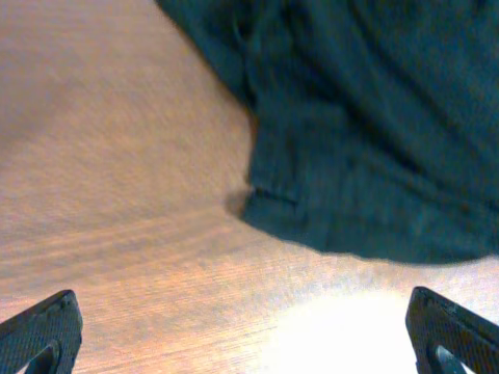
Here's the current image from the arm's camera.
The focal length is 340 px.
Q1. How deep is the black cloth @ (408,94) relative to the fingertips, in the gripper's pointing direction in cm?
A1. Moving straight along its axis, the tool tip reaches the level of the black cloth @ (408,94) after 27 centimetres.

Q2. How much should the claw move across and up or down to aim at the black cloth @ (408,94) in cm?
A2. Depth aside, aligning with the black cloth @ (408,94) needs a move of 16 centimetres to the right and 1 centimetre up.

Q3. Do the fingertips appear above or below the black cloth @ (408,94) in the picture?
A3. In the picture, the fingertips are below the black cloth @ (408,94).

